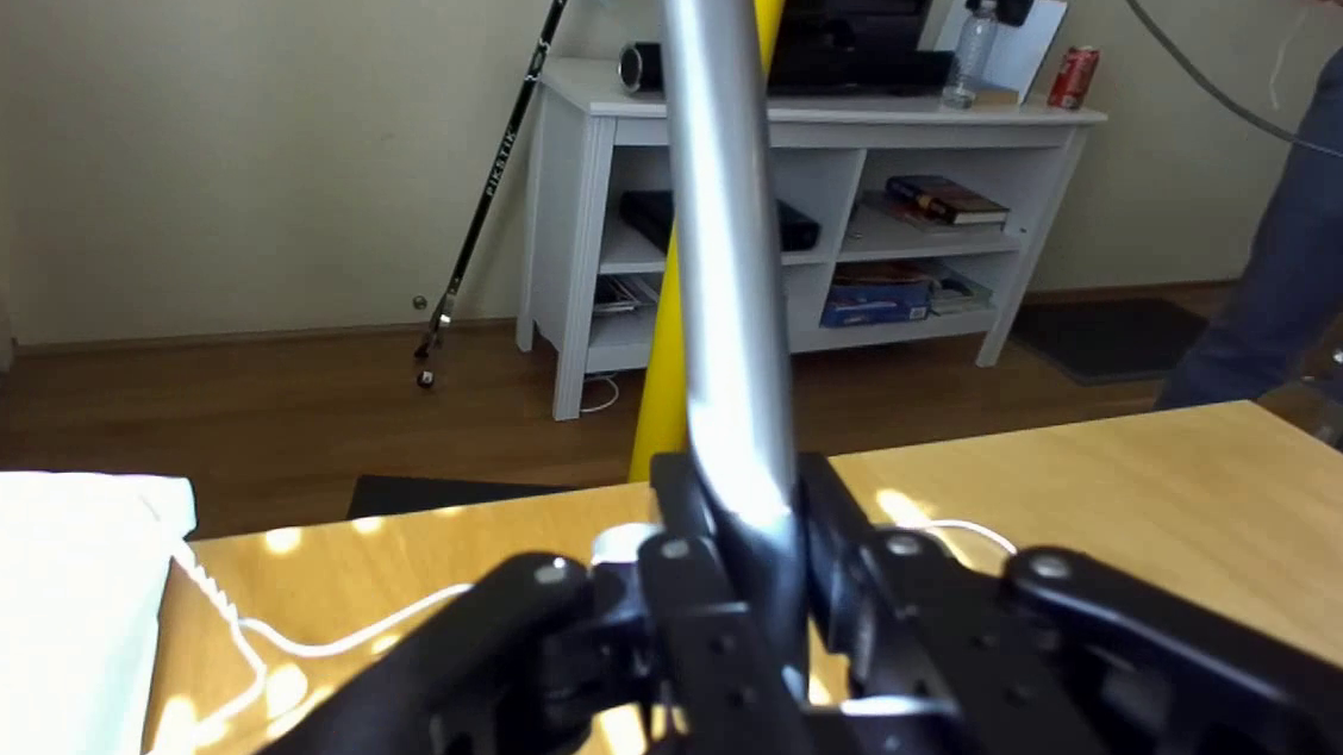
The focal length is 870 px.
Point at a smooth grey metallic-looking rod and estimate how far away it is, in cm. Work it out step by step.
Position in the image: (716, 83)
Edges: (685, 335), (786, 327)
Apparent span = sqrt((786 - 685)^2 + (335 - 327)^2) = 101 px
True span ≈ 1.7 cm
Depth = focal length * true span / apparent span = 870 * 1.7 / 101 = 14.6 cm
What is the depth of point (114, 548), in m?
0.254
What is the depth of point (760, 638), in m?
0.100
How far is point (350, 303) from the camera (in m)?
1.927
